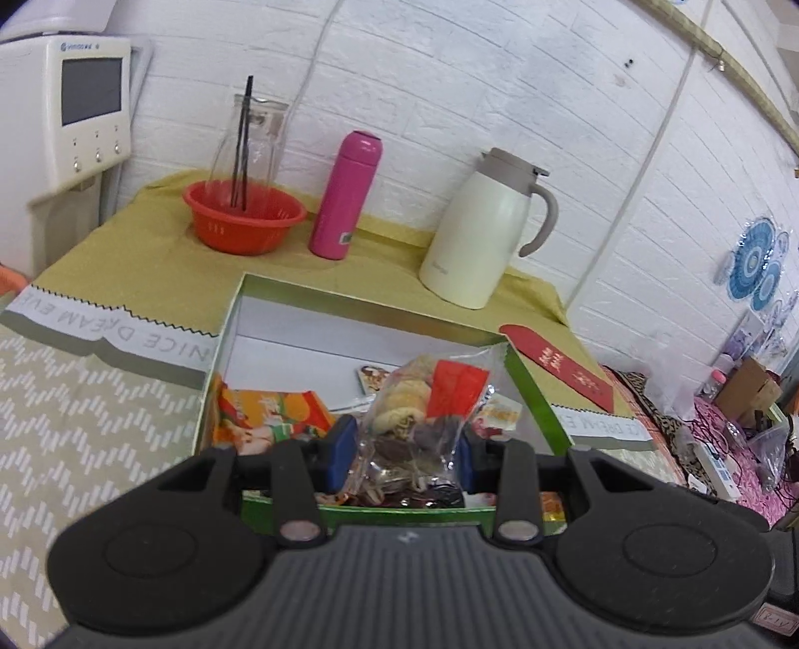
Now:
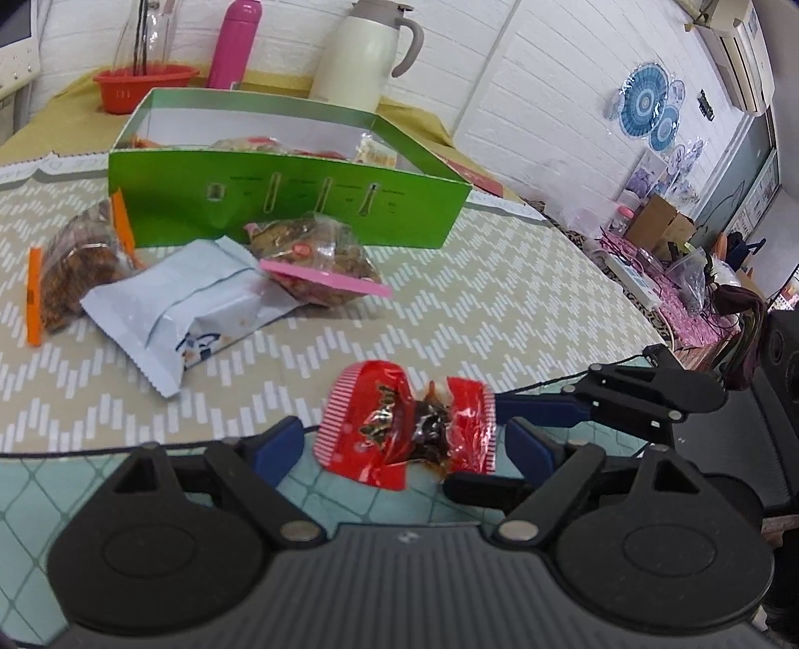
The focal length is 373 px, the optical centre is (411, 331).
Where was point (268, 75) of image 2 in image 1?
[383, 223]
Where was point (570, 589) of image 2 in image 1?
on the gripper
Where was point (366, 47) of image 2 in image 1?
[494, 215]
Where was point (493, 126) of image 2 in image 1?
[608, 298]
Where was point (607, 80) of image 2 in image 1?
[721, 241]
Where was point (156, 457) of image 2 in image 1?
on the gripper
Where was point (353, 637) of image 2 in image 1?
on the gripper
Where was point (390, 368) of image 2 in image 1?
out of view
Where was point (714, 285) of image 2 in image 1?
[792, 450]
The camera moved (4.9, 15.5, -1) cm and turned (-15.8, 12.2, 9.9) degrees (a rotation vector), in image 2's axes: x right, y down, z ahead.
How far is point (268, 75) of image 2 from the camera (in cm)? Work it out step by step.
In image 1: (383, 223)
Lens distortion: too large to triangulate
Estimated depth ≈ 54.2 cm
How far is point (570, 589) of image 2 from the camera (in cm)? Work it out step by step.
In image 1: it moves with the camera, so can't triangulate
Estimated depth ≈ 4.3 cm
